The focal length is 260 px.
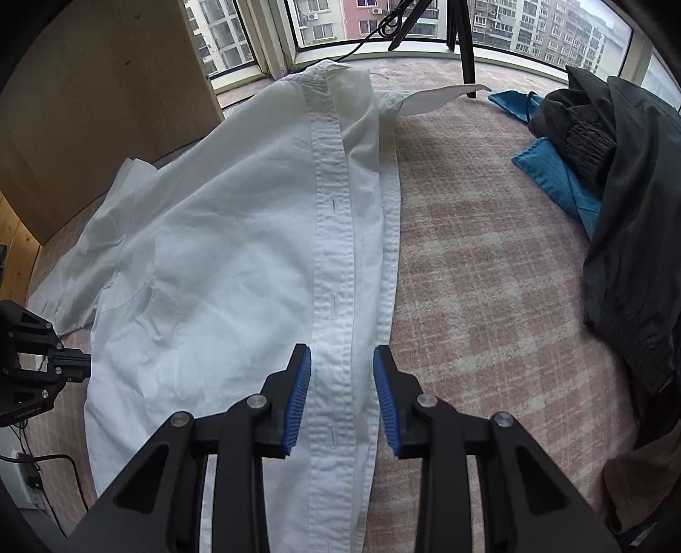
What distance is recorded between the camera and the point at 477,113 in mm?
210

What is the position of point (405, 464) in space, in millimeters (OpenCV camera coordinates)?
(34, 96, 112)

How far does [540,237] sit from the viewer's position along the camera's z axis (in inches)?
5.76

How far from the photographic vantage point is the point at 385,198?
0.557 ft

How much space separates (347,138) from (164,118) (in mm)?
264

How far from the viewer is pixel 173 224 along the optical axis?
16.3 centimetres

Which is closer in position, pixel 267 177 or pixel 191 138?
pixel 267 177

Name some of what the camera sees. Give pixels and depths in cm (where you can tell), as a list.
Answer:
- button placket (334, 255): 14.7 cm
- brown headboard panel (107, 106)
- tripod leg (464, 47)
- dark jacket (630, 221)
- pink checked bed cover (477, 272): 14.4 cm

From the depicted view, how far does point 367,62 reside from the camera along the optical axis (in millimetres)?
281

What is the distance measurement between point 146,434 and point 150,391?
3.1cm

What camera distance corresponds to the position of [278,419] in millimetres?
71

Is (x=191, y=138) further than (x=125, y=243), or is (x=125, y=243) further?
(x=191, y=138)

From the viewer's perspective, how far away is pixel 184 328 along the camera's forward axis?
144mm

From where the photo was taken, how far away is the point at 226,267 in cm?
15.5

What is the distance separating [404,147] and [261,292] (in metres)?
0.162

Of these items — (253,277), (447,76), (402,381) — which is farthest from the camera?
(447,76)

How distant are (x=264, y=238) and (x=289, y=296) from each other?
0.042 m

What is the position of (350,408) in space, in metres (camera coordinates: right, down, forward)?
(0.004, 0.060, 0.116)
